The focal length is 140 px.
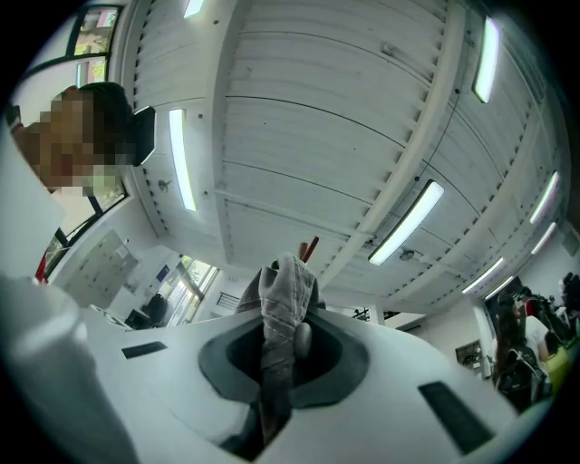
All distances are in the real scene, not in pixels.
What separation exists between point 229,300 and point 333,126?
6.10m

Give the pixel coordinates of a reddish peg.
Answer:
(311, 246)

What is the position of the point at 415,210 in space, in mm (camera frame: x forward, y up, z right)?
(1123, 210, 1303)

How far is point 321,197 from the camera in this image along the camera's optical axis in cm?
170.8

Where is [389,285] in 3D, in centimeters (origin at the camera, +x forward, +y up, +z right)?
(264.6, -127.4, 229.8)

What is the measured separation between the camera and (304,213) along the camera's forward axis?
6.259ft

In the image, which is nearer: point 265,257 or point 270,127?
point 270,127

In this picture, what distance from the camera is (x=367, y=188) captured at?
151.4cm

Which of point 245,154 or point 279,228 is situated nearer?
point 245,154

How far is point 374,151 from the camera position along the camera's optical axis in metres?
1.23

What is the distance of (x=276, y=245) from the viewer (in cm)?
244.2

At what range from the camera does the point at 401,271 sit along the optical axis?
7.481 ft

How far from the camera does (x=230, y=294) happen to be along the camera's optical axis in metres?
5.01

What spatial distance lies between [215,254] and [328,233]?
2.55m

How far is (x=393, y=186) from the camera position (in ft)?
4.20

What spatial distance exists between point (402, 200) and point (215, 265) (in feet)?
12.60

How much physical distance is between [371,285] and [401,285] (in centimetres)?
76.0

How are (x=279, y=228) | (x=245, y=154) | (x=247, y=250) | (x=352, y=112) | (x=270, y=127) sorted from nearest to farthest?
1. (x=352, y=112)
2. (x=270, y=127)
3. (x=245, y=154)
4. (x=279, y=228)
5. (x=247, y=250)
